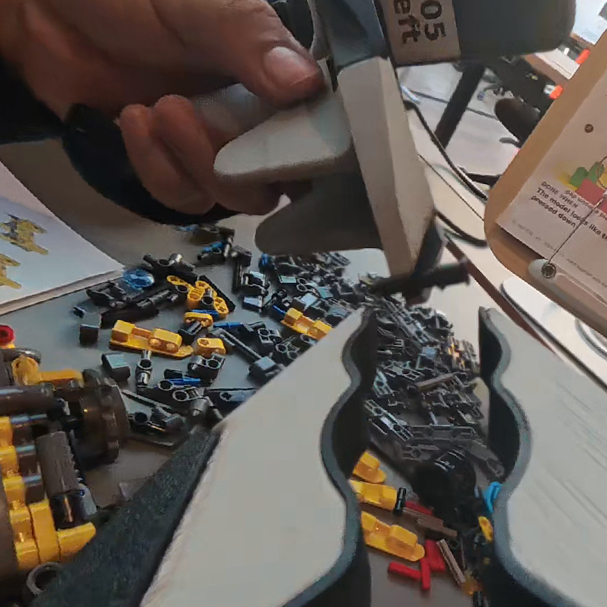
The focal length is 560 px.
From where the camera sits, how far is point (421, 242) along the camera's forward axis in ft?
0.468

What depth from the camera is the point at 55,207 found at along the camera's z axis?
1.301ft

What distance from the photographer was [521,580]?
0.062 m

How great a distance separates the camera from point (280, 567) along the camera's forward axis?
0.070 meters
